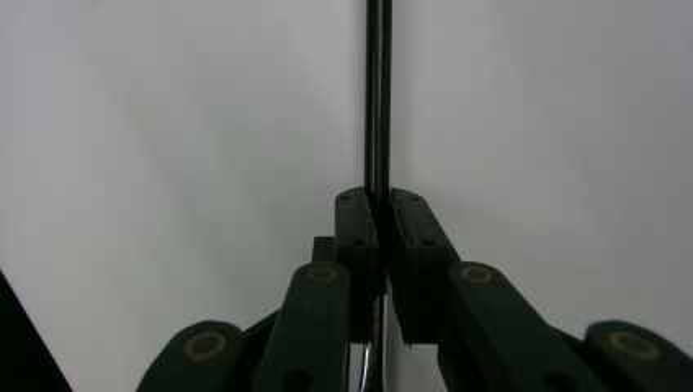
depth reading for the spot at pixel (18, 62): 114mm
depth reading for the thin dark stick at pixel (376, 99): 94mm
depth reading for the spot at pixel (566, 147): 111mm
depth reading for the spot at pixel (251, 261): 116mm
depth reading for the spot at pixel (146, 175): 115mm
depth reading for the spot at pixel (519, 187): 112mm
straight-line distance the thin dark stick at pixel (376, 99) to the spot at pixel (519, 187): 55mm
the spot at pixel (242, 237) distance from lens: 116mm
